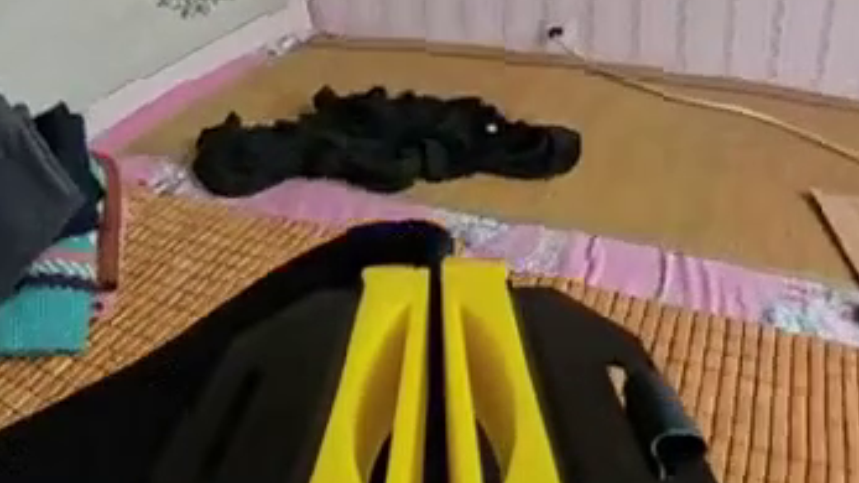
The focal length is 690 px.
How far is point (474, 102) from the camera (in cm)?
134.6
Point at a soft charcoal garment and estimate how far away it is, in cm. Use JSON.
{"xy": [379, 142], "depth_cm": 121.4}
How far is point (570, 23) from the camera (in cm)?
165.6
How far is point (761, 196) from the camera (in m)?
1.11
